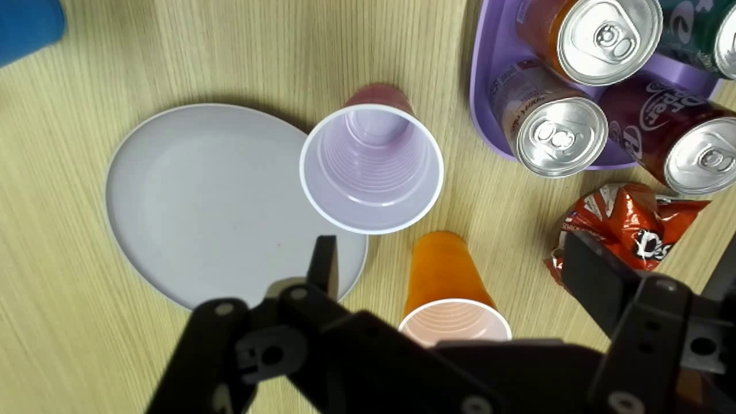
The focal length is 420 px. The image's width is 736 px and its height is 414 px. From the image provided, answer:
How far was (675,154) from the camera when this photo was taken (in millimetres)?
255

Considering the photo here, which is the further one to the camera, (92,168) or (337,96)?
(92,168)

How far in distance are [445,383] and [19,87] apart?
0.48 m

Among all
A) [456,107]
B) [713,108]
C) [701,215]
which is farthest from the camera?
[701,215]

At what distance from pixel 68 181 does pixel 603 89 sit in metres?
0.51

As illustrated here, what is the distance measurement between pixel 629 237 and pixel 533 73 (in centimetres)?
15.9

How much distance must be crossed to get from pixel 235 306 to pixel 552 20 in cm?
23.8

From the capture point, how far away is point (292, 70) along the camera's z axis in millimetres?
361

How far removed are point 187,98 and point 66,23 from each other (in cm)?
10.9

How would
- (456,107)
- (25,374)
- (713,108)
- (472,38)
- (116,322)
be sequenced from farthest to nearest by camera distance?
(25,374) > (116,322) > (456,107) > (472,38) > (713,108)

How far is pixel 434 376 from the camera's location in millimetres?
77

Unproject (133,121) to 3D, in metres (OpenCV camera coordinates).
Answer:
(-0.222, -0.081, 0.395)

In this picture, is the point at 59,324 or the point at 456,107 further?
the point at 59,324

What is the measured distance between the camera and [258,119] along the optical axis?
37.8 cm

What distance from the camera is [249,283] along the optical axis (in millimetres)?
474

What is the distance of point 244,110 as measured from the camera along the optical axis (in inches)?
14.73

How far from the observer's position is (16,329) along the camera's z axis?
0.55m

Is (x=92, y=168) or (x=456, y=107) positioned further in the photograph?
(x=92, y=168)

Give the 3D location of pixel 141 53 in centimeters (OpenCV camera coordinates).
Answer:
(-19.7, -13.2, 36.3)

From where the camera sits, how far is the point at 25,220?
461mm

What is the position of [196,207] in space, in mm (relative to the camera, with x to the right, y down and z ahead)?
(-178, 1, 432)

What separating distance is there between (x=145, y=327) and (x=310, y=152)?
405 mm

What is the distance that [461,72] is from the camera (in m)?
0.35
